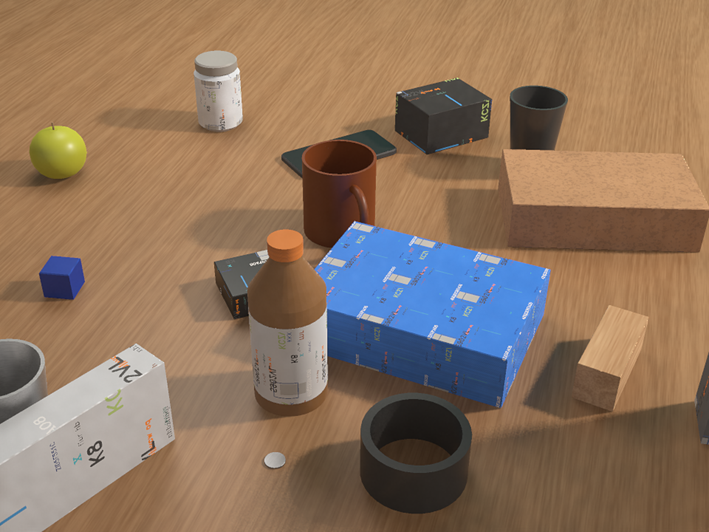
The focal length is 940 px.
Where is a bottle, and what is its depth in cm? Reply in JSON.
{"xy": [288, 329], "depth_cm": 79.2}
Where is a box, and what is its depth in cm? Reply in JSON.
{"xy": [442, 115], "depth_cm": 123.6}
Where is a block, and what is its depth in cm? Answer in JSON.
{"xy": [609, 357], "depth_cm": 85.6}
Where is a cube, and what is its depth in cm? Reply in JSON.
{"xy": [62, 277], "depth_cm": 97.3}
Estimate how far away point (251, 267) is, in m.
0.989
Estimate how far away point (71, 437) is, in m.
0.725
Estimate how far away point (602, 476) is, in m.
0.794
